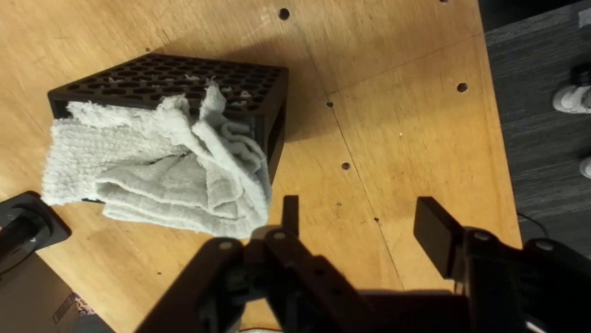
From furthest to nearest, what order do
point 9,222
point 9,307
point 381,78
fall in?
1. point 9,307
2. point 9,222
3. point 381,78

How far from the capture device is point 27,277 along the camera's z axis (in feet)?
2.860

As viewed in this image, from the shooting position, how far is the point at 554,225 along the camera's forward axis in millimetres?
1379

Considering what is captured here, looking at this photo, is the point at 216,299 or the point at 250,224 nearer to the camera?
the point at 216,299

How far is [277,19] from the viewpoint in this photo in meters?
0.298

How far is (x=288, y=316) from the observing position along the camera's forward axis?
104 millimetres

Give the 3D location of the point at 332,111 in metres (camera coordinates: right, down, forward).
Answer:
(0.035, -0.056, 0.334)

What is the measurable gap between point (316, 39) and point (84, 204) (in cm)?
34.5

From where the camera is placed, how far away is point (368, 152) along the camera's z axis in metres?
0.352

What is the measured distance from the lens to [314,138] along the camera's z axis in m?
0.350

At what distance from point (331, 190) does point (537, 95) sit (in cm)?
113.7

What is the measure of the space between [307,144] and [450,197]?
0.166m

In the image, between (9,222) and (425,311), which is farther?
(9,222)

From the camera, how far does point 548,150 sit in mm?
1235

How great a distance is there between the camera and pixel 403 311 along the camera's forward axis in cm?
8.8

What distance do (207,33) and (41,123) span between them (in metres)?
0.220

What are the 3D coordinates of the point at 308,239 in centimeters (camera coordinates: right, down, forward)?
(1.4, 8.7, 41.5)

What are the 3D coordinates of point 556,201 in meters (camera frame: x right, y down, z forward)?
(1.014, 0.129, 1.327)

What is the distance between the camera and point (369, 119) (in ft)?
1.096

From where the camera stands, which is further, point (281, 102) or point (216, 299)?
point (281, 102)

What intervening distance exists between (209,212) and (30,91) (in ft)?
0.925

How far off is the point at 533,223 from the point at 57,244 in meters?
1.595

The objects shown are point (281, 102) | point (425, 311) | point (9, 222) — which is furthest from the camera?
point (9, 222)
